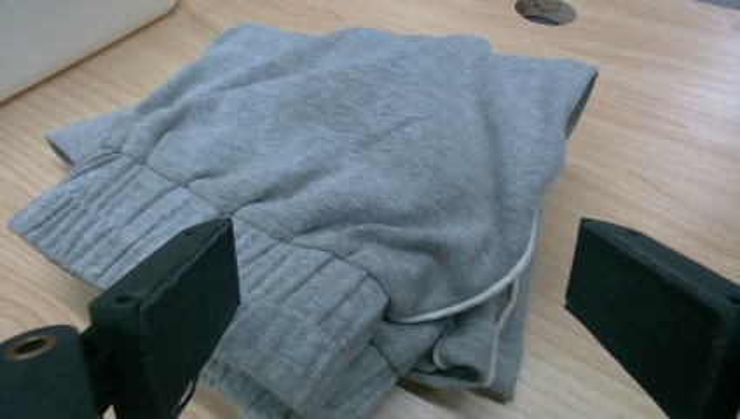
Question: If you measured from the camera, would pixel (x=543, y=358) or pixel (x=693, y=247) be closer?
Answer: pixel (x=543, y=358)

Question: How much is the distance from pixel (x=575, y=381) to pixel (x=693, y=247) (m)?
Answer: 0.097 meters

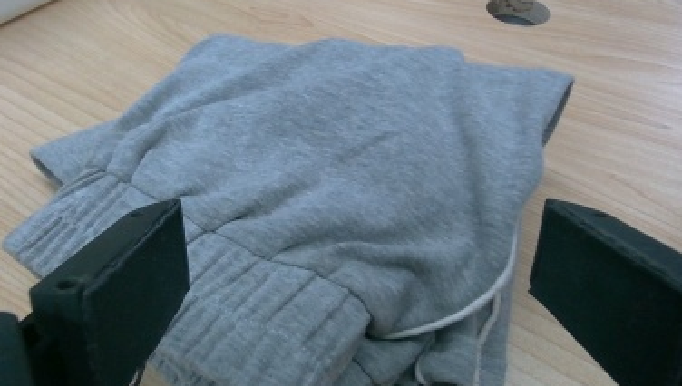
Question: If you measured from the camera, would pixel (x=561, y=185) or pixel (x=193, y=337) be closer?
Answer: pixel (x=193, y=337)

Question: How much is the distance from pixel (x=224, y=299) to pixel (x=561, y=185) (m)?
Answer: 0.182 meters

